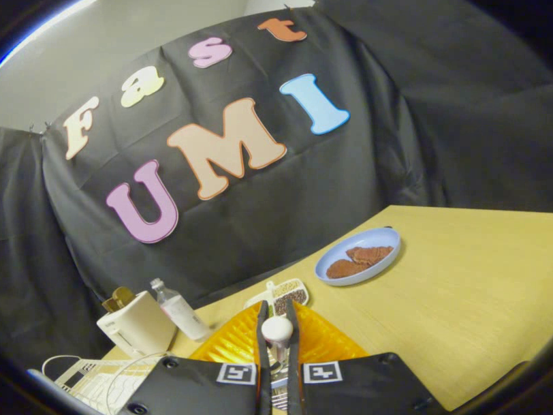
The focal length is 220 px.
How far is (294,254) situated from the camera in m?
0.778

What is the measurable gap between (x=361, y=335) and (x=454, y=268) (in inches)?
7.66

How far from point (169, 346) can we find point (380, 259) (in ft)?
1.859

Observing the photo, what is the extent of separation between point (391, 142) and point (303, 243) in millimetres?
530

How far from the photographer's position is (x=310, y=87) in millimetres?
711

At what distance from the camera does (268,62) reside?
722mm

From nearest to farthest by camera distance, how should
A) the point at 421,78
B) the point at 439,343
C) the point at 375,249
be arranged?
the point at 439,343, the point at 375,249, the point at 421,78

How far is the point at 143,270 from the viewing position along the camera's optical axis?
30.10 inches

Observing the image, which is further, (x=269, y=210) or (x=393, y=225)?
(x=269, y=210)

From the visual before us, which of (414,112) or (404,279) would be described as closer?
(404,279)

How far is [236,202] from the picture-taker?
76.7cm

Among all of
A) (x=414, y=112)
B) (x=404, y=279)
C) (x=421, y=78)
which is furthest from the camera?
(x=414, y=112)

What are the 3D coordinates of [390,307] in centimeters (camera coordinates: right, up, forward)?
(17.1, -17.0, 27.0)

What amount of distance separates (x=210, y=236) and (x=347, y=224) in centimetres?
48.5

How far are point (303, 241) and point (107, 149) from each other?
3.089 ft

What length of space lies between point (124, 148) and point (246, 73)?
0.604 m

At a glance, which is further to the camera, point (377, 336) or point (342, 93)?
point (342, 93)

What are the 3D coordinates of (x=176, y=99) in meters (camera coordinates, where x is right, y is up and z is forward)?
(-0.406, 0.503, 0.739)

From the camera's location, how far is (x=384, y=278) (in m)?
0.351

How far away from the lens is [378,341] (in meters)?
0.216

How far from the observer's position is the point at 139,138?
744mm

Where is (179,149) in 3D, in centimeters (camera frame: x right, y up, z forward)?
(-36.0, 24.9, 75.0)

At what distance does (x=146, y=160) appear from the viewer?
0.750 metres
